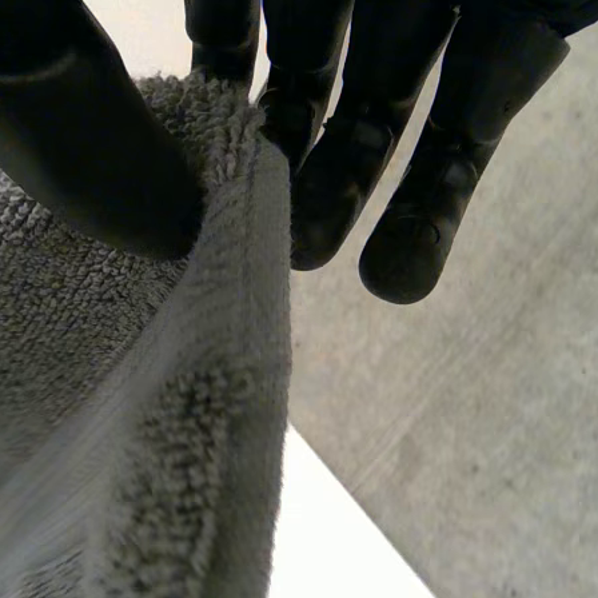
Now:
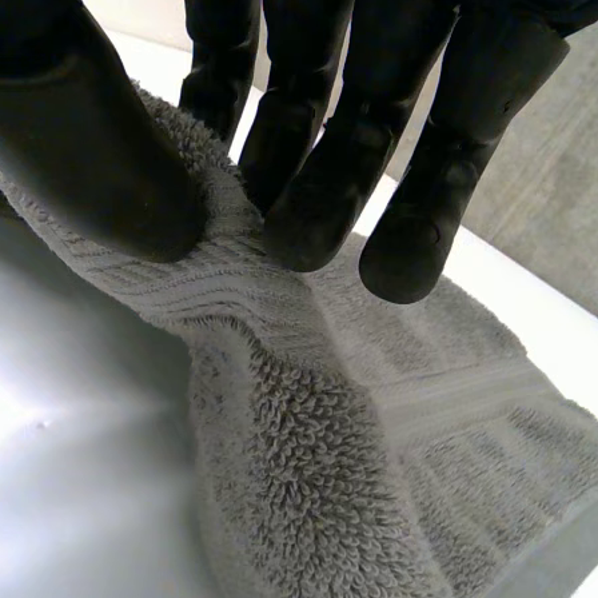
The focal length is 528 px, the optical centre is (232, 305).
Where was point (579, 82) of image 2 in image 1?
[417, 382]
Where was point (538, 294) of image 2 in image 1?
[372, 556]
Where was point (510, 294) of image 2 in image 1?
[340, 558]
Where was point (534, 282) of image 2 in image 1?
[375, 541]
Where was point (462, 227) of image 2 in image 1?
[332, 475]
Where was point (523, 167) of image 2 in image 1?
[378, 437]
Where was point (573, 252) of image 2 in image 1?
[409, 519]
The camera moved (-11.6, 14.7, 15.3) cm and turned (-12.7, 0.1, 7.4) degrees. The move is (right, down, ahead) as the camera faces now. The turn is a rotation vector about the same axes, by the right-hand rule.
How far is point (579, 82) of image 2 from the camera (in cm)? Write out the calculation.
Match in image 1: (417, 382)
Lens distortion: small
With the camera's turn undone = (417, 382) rotated by (12.7, -0.1, -7.4) degrees = (416, 240)
Shift in x = 416 - 579 = -163 px
Pixels from centre = 416 - 232 = 184 px
Depth = (focal length * move right - pixels from centre * move ahead) / shift = (528 * (-11.6) - 184 * 15.3) / (-163) = (-6124.8 - 2815.2) / (-163) = -8940 / (-163) = 54.8 cm
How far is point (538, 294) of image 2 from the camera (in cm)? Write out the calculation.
Match in image 1: (372, 556)
Lens distortion: small
With the camera's turn undone = (372, 556) rotated by (12.7, -0.1, -7.4) degrees = (383, 406)
Shift in x = 383 - 538 = -155 px
Pixels from centre = 383 - 232 = 151 px
Depth = (focal length * move right - pixels from centre * move ahead) / shift = (528 * (-11.6) - 151 * 15.3) / (-155) = (-6124.8 - 2310.3) / (-155) = -8435.1 / (-155) = 54.4 cm
